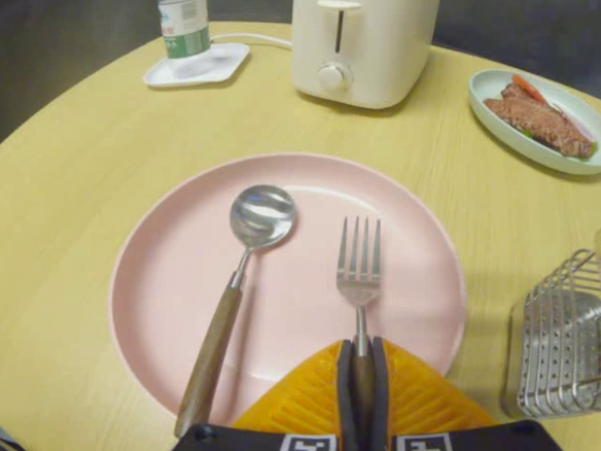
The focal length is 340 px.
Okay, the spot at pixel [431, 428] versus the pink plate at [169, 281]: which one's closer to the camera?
The spot at pixel [431, 428]

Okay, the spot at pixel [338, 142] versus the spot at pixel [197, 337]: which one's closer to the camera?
The spot at pixel [197, 337]

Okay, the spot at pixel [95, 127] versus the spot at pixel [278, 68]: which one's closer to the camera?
The spot at pixel [95, 127]

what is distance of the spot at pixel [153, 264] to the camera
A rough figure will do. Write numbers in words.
Nine inches

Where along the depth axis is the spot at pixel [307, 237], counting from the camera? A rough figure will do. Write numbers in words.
Nine inches

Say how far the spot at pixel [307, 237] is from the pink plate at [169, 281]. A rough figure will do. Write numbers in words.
Four inches

